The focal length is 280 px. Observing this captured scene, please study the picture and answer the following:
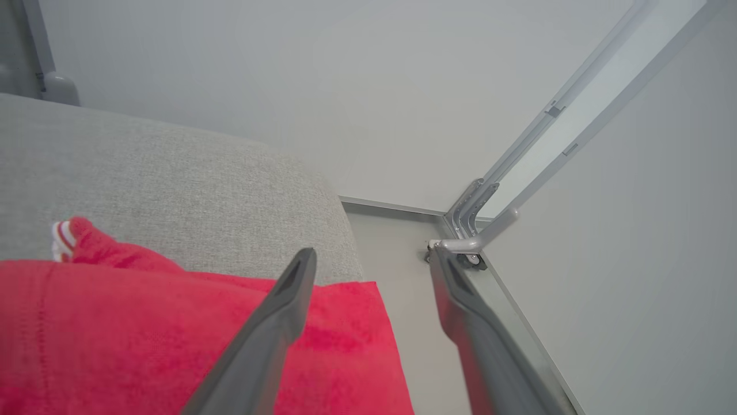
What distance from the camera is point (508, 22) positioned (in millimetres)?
545

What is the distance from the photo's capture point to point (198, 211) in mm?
228

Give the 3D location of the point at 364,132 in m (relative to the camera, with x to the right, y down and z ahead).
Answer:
(-0.004, -0.172, 0.655)

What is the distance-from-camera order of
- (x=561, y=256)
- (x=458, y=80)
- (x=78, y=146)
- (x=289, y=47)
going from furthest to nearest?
(x=561, y=256) → (x=458, y=80) → (x=289, y=47) → (x=78, y=146)

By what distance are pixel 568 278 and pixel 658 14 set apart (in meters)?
0.601

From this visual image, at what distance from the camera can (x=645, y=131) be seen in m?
0.550

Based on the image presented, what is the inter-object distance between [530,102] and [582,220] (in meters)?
0.312

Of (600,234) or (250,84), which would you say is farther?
(600,234)

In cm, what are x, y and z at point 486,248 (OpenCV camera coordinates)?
(38.1, 12.9, 90.1)

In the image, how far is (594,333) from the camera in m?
0.628

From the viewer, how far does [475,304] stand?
0.260 feet

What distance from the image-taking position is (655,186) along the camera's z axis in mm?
531

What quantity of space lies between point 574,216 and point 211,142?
0.771 m

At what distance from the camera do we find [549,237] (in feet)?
2.395

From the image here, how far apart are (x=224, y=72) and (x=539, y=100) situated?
0.717 m

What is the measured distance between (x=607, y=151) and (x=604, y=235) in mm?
186

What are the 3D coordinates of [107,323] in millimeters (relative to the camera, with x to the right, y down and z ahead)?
(-130, 58, 138)

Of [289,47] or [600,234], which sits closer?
[289,47]

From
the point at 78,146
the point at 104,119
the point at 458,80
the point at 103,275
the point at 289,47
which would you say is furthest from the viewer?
the point at 458,80

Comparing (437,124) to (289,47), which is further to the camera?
(437,124)

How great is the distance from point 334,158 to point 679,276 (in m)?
0.730

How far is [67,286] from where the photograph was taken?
0.142m

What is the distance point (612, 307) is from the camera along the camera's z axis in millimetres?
598
